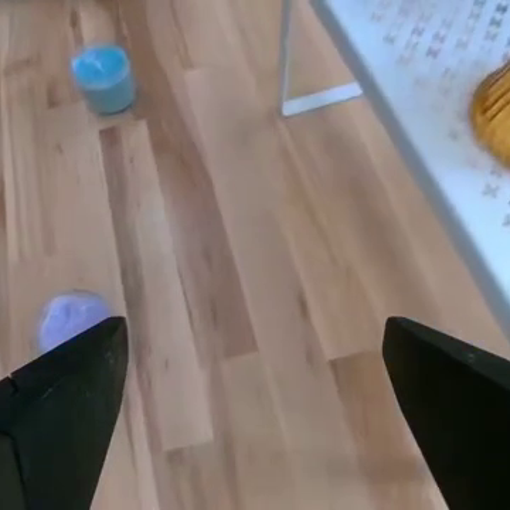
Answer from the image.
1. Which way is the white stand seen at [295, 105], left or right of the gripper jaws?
Right.
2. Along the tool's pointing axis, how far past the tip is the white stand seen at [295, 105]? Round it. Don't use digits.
Thirty-four centimetres.
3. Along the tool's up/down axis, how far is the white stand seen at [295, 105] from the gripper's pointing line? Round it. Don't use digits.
Up four centimetres.
